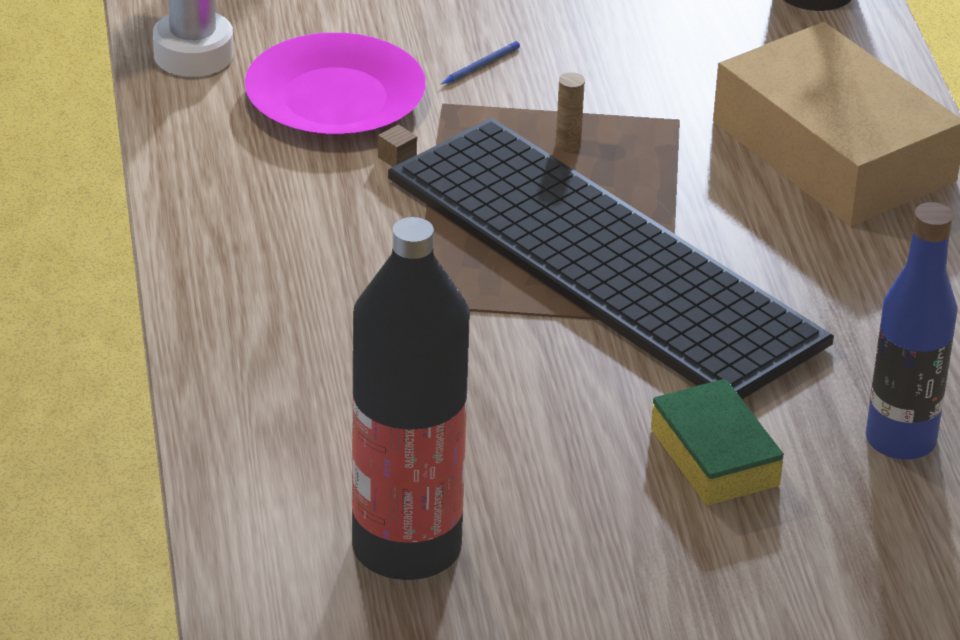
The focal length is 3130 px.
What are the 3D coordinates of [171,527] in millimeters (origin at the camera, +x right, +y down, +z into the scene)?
(-247, 166, 2507)

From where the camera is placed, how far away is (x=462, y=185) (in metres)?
2.853

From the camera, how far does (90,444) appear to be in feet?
13.104

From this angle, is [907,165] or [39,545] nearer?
[907,165]

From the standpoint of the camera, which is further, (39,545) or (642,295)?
(39,545)

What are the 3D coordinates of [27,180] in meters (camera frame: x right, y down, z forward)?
(-0.641, -0.198, 4.440)

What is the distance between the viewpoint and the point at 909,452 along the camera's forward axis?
8.513ft

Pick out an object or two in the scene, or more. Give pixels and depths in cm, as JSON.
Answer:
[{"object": "pen", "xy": [482, 62], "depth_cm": 303.6}, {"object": "sponge", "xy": [716, 441], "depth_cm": 255.6}]

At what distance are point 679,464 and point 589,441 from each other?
80 millimetres

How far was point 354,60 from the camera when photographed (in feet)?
9.939

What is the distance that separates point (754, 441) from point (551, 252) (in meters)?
0.315

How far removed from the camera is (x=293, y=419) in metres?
2.617

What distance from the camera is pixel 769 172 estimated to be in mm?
2917

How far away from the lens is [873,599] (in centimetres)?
246.5

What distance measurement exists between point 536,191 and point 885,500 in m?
0.482

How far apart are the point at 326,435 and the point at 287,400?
56 millimetres

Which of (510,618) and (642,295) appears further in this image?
(642,295)

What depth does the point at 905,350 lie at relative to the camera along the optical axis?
2531 millimetres
